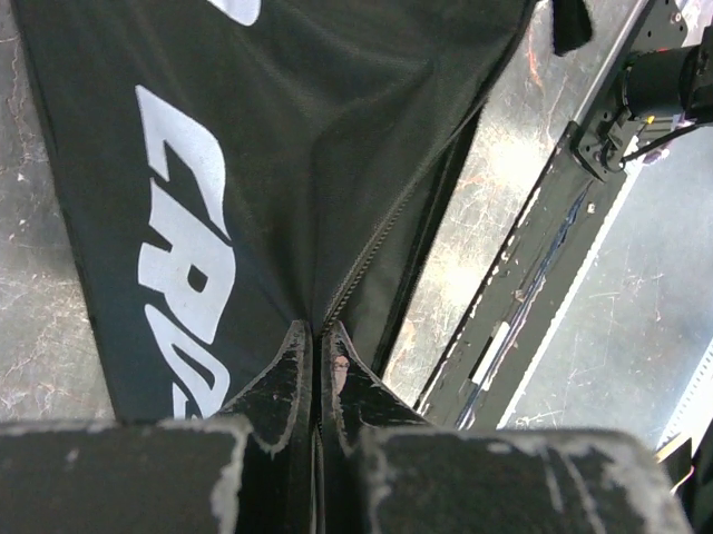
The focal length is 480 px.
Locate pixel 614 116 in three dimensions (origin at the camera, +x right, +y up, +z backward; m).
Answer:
(0.267, 0.157, -0.518)

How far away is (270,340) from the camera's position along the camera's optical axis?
0.528ft

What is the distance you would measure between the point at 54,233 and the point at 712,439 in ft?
3.541

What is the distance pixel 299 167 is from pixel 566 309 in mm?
482

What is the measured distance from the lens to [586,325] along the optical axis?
58.0 cm

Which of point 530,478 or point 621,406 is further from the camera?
point 621,406

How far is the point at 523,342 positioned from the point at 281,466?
1.706ft

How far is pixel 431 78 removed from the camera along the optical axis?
14.2cm

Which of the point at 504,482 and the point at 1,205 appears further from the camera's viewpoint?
the point at 1,205

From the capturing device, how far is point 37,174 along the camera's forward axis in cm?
27.3

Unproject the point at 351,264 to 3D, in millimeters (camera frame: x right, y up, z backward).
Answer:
(-2, 1, -132)

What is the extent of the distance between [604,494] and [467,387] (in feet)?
1.611

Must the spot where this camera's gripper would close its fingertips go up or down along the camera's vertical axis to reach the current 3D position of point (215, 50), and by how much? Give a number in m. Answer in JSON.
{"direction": "up", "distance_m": 0.093}

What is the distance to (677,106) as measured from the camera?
18.69 inches

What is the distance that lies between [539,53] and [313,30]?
0.384 metres

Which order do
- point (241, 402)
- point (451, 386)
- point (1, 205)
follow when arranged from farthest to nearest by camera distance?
1. point (451, 386)
2. point (1, 205)
3. point (241, 402)

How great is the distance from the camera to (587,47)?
19.28 inches

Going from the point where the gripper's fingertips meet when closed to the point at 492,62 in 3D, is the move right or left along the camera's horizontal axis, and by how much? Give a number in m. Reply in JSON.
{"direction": "right", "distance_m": 0.051}

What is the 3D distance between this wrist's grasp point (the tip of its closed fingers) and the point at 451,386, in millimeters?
370

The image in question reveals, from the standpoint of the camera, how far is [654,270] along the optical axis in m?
0.629

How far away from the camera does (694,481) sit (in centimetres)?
89.3

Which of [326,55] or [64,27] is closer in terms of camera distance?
[326,55]

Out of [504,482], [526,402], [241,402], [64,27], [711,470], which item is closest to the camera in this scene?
[504,482]

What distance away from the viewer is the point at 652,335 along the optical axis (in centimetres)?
65.7

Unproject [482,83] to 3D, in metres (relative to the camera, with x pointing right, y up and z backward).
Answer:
(0.036, 0.053, -0.143)

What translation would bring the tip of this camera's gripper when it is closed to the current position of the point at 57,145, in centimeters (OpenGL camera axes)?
(-16.2, 9.0, -11.9)

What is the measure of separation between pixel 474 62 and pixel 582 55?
1.379 feet
